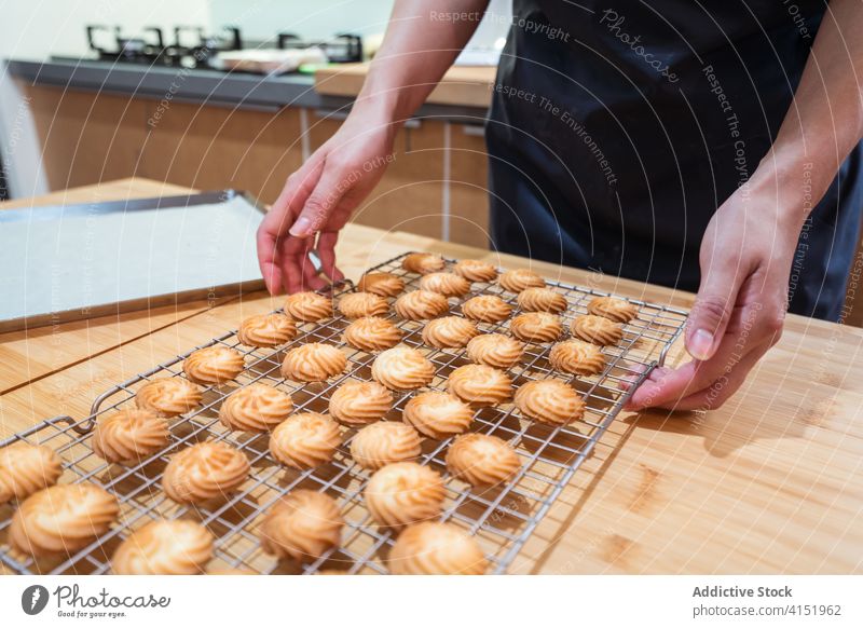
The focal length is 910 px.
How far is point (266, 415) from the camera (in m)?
0.429
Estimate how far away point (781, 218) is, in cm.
43.8
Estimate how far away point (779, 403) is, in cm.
47.0
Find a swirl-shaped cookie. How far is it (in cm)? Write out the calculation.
Location: (63, 519)
Endpoints: (9, 536), (117, 502)
Span in pixels = √((117 - 9)² + (536 - 502)²) = 113 px
Actual span ≈ 4.5 cm
Distance = focal length · actual span / span in pixels = 910 · 4.5 / 113 = 36.2 cm
